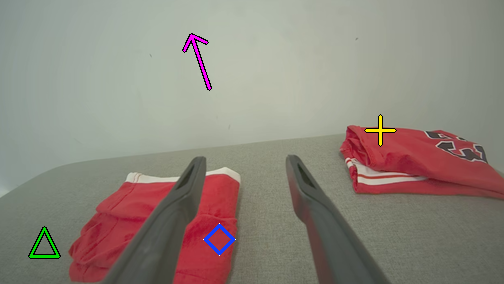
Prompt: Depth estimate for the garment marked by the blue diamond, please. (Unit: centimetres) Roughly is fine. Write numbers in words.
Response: Twenty centimetres

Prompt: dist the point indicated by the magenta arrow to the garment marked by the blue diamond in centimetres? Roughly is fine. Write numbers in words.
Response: Fifty-six centimetres

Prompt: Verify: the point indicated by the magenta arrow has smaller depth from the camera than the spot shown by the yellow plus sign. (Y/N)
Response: N

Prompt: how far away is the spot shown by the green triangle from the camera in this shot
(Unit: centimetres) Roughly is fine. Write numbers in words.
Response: Twenty-seven centimetres

